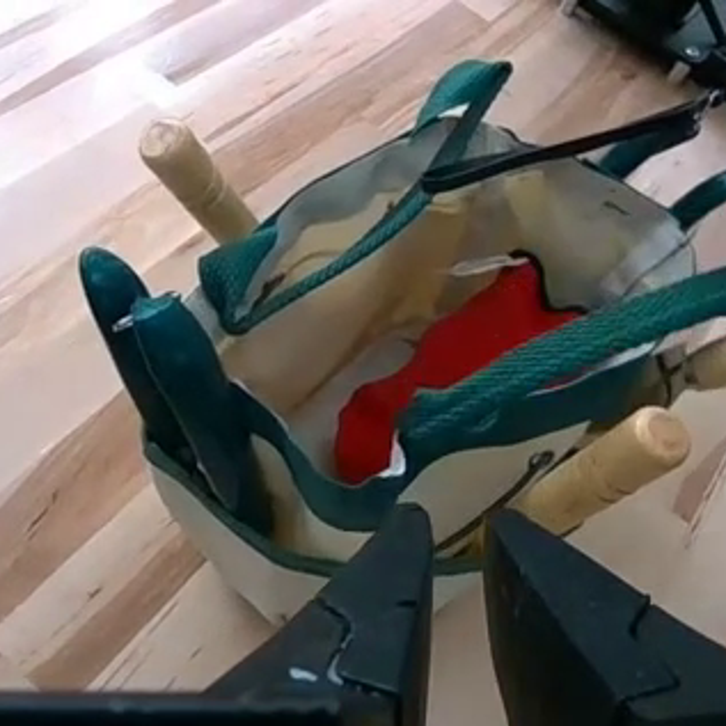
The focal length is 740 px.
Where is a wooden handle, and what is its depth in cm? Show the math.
Position in the image: (179, 161)
Opposite edges: (150, 126), (244, 235)
Apparent size = √((244 − 150)² + (235 − 126)²) = 144 px
Actual size ≈ 4.5 cm
Depth = focal length × actual size ÷ apparent size = 740 × 4.5 ÷ 144 = 23.1 cm
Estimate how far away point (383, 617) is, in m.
0.070
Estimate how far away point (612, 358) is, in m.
0.209
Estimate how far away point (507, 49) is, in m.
0.563
